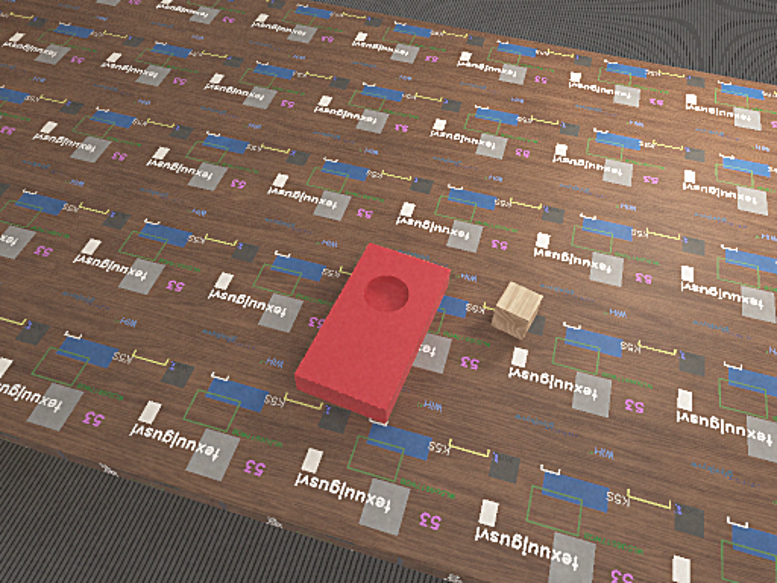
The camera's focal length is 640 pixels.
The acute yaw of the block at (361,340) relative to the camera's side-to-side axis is 67 deg.
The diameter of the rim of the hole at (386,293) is 5cm.
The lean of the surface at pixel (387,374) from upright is 90 deg.
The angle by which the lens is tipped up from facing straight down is 36 deg.
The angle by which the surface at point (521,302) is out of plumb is 90 deg.
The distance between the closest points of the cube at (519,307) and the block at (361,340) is 6cm.
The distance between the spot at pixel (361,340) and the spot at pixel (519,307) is 16cm.
